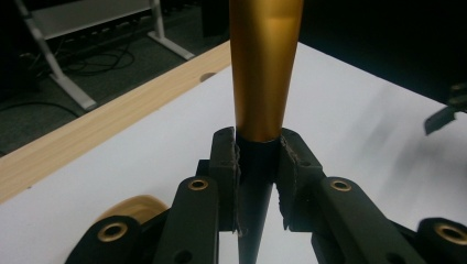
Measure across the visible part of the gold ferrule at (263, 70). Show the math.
Physical span ≈ 1.9 cm
Endpoints: (232, 70), (291, 70)
Span in the image = 291 - 232 = 59 px
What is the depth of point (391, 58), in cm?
57.2
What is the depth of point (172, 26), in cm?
191.4
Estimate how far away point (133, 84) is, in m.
1.430
